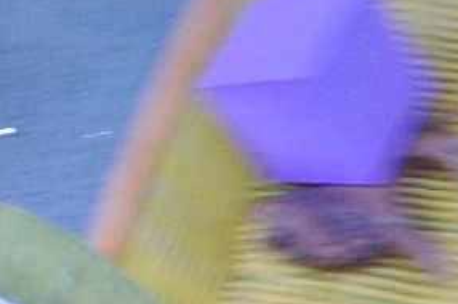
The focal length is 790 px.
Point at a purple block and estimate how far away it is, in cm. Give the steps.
Pixel: (313, 82)
Endpoints: (239, 144), (407, 35)
Apparent size = sqrt((407 - 239)^2 + (144 - 35)^2) = 200 px
Actual size: about 7.9 cm
Distance = focal length * actual size / apparent size = 790 * 7.9 / 200 = 31.2 cm
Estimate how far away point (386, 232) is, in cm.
32.1
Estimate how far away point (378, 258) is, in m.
0.348
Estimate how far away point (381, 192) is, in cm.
32.5
